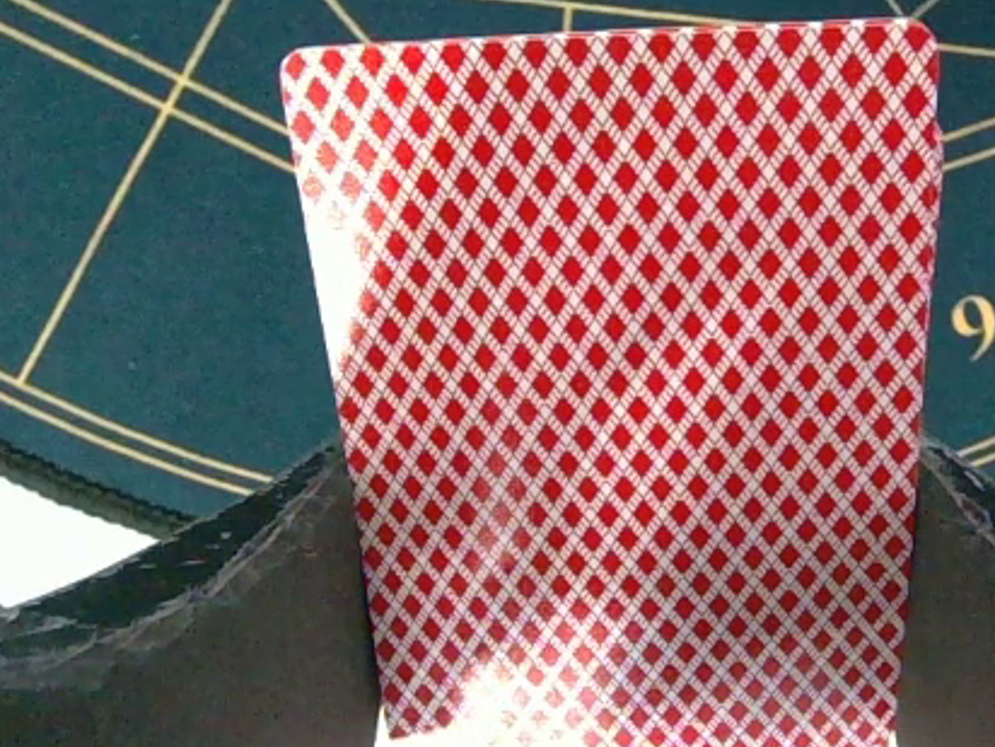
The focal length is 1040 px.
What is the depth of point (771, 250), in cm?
10.3
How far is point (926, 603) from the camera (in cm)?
10.5
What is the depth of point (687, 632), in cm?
11.7
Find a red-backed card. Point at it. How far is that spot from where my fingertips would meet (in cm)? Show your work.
Where the fingertips would meet: pixel (634, 431), depth: about 14.9 cm
Red-backed card: pixel (619, 209), depth: about 10.2 cm
Ahead = object depth - fingertip depth = 10.2 - 14.9 = -4.7 cm
Right of the fingertips: about -0.1 cm
Down from the fingertips: about -2.7 cm
Total distance = sqrt(ahead^2 + right^2 + down^2) = sqrt((-4.7)^2 + (-0.1)^2 + (-2.7)^2) = 5.4 cm
